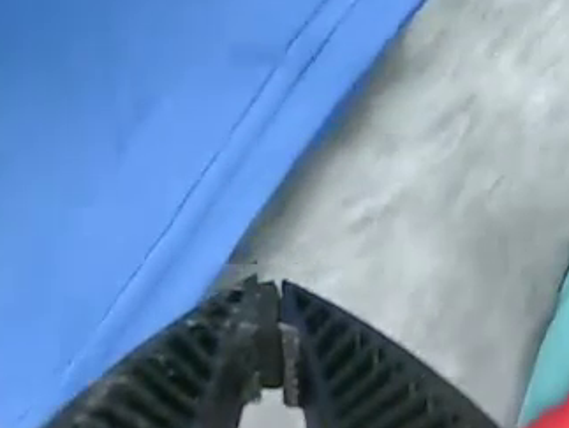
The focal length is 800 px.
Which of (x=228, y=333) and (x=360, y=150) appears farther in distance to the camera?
(x=360, y=150)

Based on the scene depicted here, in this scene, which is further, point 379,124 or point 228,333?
point 379,124

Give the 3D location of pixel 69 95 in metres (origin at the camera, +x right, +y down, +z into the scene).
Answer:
(-0.053, -0.029, 0.202)

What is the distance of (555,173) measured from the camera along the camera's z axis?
219 millimetres

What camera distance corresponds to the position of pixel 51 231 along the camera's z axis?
20.9 cm

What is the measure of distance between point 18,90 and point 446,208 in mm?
115

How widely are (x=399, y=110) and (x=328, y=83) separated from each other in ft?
0.081

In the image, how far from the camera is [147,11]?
0.647 feet

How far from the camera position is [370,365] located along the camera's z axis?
0.368 ft

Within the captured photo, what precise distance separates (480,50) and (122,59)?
9.2 cm

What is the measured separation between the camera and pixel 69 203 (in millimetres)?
208

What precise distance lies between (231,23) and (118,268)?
69 mm

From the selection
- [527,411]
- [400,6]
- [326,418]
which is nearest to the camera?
[326,418]

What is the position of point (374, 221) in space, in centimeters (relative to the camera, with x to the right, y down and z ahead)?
(2.5, 0.2, 21.7)

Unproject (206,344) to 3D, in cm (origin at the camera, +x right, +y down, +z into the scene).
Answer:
(-1.1, 1.9, 11.9)

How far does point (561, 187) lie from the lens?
22.0 centimetres

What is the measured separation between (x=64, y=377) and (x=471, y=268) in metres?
0.114

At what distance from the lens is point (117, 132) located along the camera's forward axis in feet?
0.669

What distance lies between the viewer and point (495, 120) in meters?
0.214

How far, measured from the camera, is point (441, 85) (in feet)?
0.689

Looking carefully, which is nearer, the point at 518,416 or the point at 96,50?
the point at 96,50

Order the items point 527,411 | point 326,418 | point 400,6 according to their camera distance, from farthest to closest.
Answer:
point 527,411 > point 400,6 > point 326,418
